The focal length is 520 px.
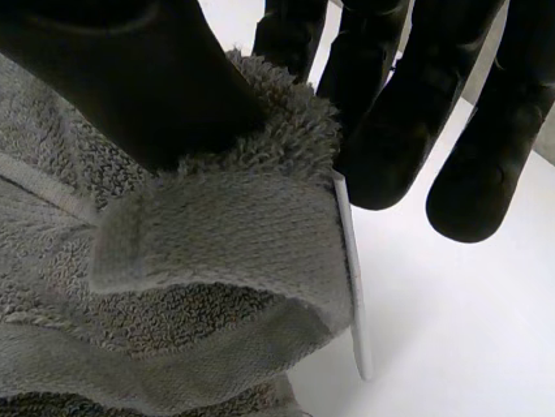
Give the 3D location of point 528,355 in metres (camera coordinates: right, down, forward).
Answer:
(0.136, 0.080, 0.267)

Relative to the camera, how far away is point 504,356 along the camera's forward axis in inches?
10.15

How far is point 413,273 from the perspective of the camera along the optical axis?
28.8 centimetres

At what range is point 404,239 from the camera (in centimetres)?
31.1

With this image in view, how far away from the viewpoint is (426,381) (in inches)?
8.84

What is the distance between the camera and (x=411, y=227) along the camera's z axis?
32.5 cm

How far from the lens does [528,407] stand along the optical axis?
0.766 ft

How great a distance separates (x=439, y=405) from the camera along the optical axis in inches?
8.45

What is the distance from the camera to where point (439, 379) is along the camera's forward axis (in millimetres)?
227

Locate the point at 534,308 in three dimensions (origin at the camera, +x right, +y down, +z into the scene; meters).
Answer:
(0.160, 0.062, 0.307)

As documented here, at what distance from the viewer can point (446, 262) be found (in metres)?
0.309

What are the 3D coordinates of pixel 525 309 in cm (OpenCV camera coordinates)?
(15.2, 6.2, 30.2)
